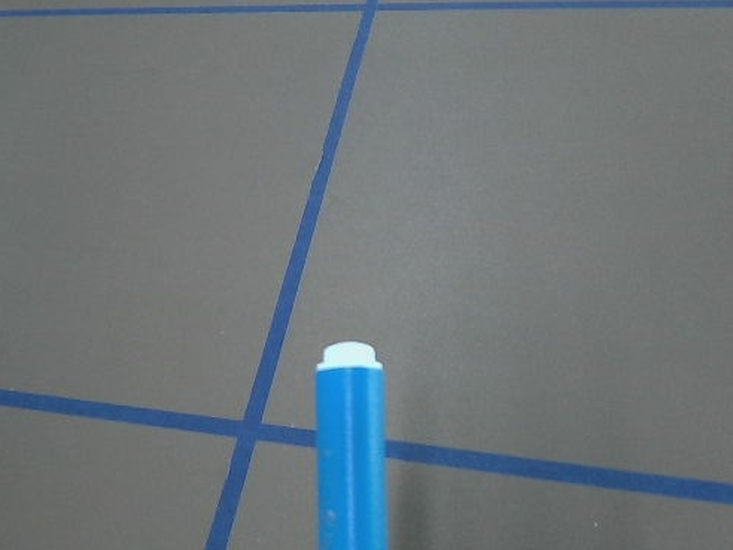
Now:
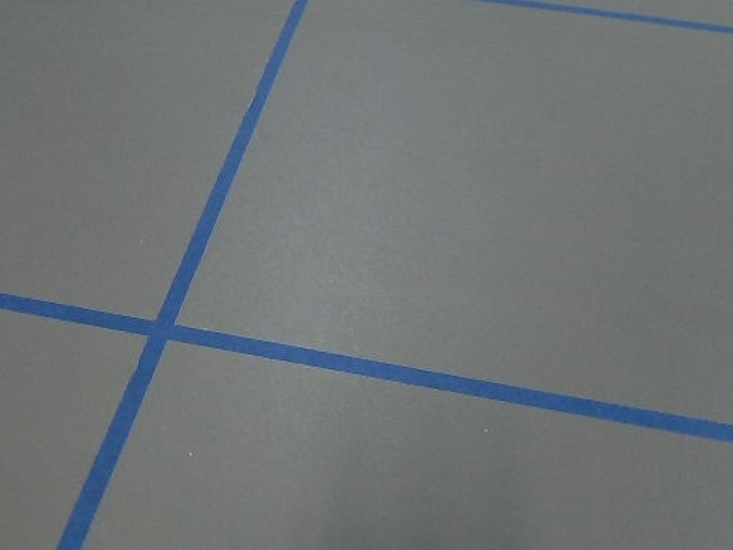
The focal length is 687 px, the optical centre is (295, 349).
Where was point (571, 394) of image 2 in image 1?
[689, 476]
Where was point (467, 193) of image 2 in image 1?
[556, 243]
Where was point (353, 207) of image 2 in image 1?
[434, 273]
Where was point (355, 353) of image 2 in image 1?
[448, 443]
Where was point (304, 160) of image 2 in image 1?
[379, 223]
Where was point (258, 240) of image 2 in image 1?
[338, 320]
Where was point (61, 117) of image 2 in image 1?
[135, 201]
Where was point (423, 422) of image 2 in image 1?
[527, 519]
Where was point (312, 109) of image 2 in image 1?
[382, 163]
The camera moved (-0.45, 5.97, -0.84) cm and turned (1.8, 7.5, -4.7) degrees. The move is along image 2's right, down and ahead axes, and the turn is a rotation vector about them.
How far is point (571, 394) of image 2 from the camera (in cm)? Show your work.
Same point in image 1: (689, 476)
Lens distortion: small
Corrected for the turn = (689, 476) rotated by (-1.8, -7.5, 4.7) degrees = (568, 517)
Disparity in y = 517 - 394 = 123 px
Pixels from centre = 517 - 349 = 168 px
Depth = (focal length × move down - pixels from centre × move ahead) / disparity = (687 × 5.97 - 168 × (-0.84)) / 123 = (4101.39 - (-141.12)) / 123 = 4242.51 / 123 = 34.5 cm
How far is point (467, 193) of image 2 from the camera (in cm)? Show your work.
Same point in image 1: (556, 243)
Lens distortion: small
Corrected for the turn = (556, 243) rotated by (-1.8, -7.5, 4.7) degrees = (463, 286)
Disparity in y = 286 - 193 = 93 px
Pixels from centre = 286 - 349 = -63 px
Depth = (focal length × move down - pixels from centre × move ahead) / disparity = (687 × 5.97 - (-63) × (-0.84)) / 93 = (4101.39 - 52.92) / 93 = 4048.47 / 93 = 43.5 cm
